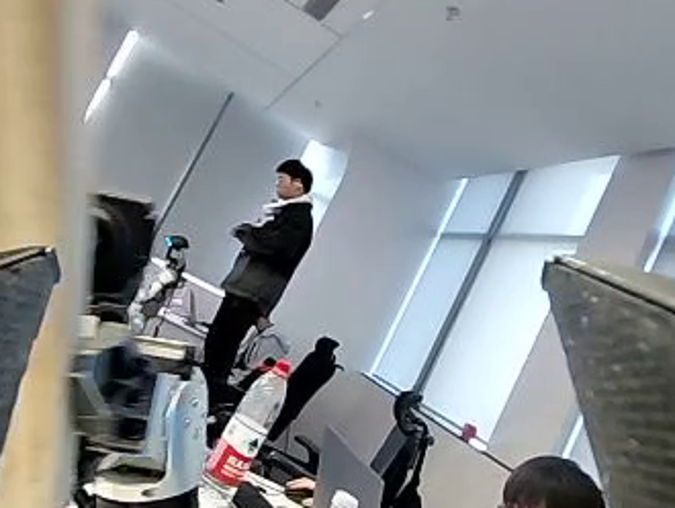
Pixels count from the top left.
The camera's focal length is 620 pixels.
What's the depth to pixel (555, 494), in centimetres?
116.3 cm
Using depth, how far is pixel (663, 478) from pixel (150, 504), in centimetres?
30.9 cm
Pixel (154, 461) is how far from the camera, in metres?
0.315 m
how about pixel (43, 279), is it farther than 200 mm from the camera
no
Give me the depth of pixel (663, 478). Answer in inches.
2.7 in
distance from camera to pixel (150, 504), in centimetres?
32.5 cm
